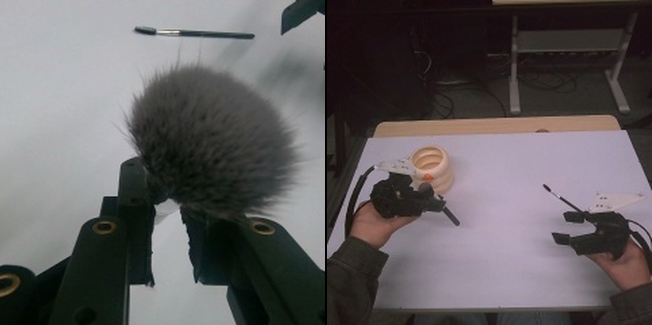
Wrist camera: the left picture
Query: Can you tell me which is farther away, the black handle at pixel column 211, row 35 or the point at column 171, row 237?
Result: Of the black handle at pixel column 211, row 35 and the point at column 171, row 237, the one sitting further away is the black handle at pixel column 211, row 35.
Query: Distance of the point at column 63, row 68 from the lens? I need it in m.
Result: The point at column 63, row 68 appears at a camera distance of 0.295 m.
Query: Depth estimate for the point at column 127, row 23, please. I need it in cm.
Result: The point at column 127, row 23 appears at a camera distance of 35.7 cm.
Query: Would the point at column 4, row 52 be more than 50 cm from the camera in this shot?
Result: no
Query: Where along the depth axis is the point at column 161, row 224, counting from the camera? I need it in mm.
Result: The point at column 161, row 224 lies at roughly 244 mm from the camera.
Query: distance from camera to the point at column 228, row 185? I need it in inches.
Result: From where the picture was taken, the point at column 228, row 185 is about 2.7 in away.
